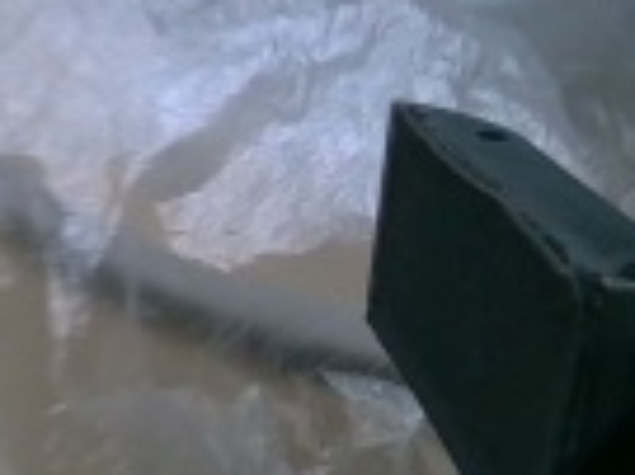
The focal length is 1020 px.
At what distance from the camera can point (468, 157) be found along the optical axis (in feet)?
0.324

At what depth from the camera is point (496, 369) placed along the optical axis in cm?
9.2

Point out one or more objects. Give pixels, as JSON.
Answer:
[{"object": "bag", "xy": [181, 39]}]

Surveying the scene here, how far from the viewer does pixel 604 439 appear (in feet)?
0.275

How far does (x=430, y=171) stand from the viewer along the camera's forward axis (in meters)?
0.102

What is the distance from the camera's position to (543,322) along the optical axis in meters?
0.084

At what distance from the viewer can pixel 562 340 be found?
0.082m

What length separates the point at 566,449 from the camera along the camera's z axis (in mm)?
84
